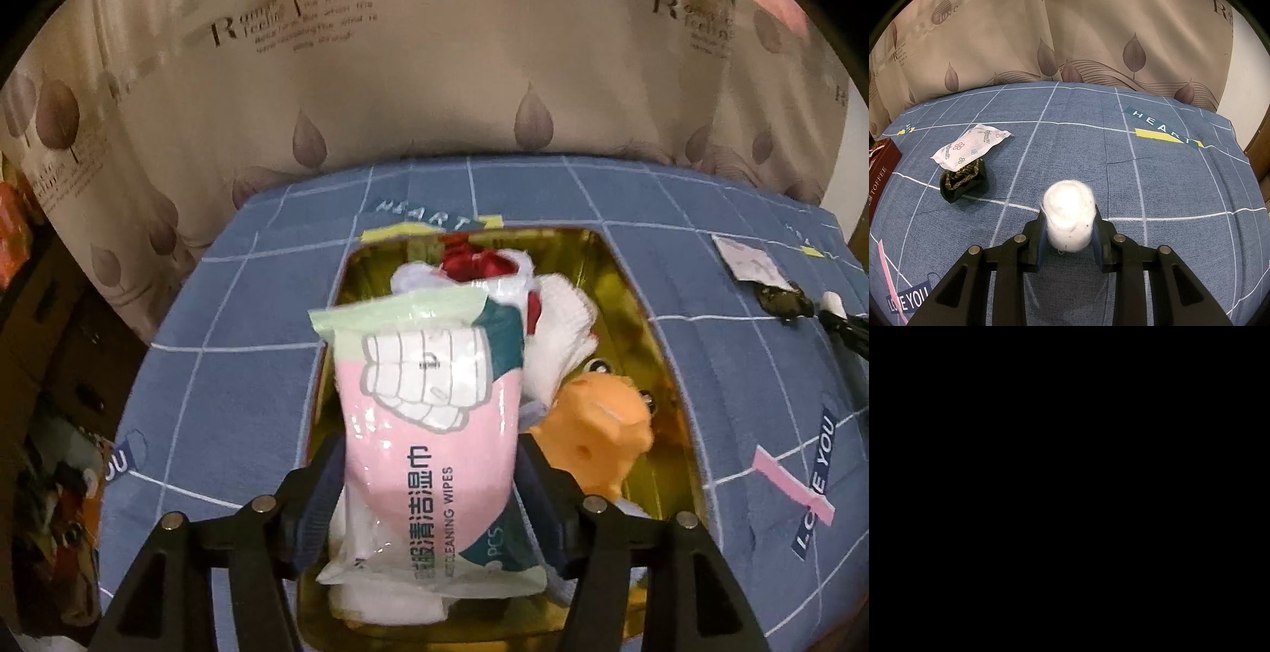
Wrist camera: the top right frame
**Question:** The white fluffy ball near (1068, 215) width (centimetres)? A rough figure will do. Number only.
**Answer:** 3

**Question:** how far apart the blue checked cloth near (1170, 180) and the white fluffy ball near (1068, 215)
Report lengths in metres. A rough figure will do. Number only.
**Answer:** 0.12

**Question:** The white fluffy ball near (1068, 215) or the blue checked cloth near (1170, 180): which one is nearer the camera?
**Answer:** white fluffy ball

